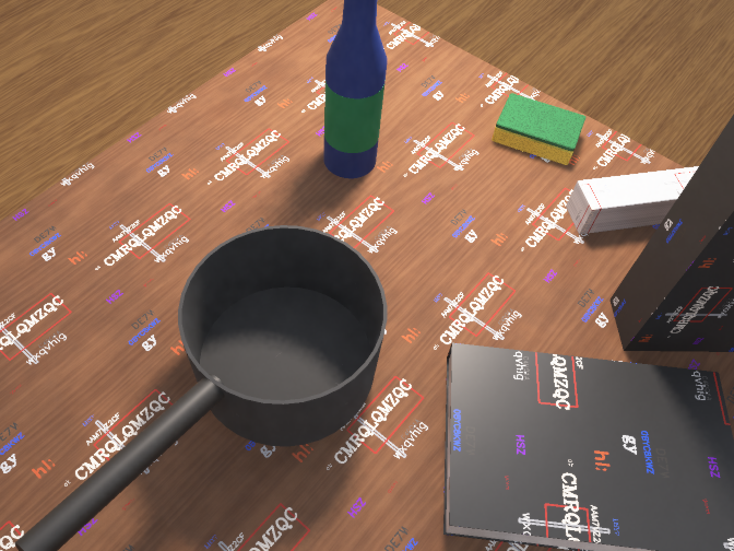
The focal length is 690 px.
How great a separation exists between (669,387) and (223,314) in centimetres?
40.8

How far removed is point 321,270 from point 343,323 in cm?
5.6

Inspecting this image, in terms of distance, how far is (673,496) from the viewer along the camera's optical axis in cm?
56.7

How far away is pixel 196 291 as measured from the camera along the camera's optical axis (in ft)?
1.93

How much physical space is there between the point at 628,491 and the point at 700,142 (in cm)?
181.5

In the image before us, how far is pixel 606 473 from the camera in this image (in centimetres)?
57.4

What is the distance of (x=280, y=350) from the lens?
64.3 cm

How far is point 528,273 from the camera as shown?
0.72m

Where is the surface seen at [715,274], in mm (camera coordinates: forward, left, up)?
(569, -277, 0)

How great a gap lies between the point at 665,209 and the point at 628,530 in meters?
0.35

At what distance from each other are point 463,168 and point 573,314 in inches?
8.26

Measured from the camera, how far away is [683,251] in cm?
56.8

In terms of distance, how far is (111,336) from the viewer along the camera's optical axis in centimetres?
64.3

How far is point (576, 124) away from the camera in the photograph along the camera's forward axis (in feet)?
2.64

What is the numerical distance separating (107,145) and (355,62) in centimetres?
150.2

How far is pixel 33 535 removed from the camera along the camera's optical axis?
1.389 ft

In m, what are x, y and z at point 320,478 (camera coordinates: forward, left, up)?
(0.582, 0.039, -0.170)

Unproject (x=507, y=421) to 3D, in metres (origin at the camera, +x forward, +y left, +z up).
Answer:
(0.593, -0.118, -0.123)
